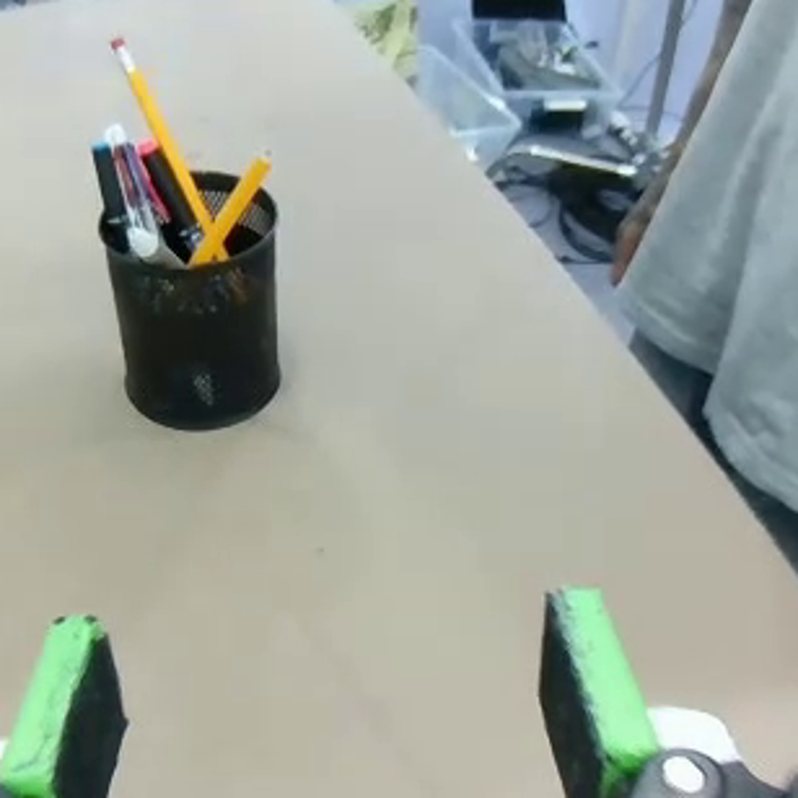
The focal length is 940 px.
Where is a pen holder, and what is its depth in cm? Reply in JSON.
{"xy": [195, 327], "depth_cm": 40.7}
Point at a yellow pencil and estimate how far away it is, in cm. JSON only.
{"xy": [213, 250], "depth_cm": 39.5}
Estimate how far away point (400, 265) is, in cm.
54.8
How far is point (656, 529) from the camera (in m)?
0.411
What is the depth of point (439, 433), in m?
0.452
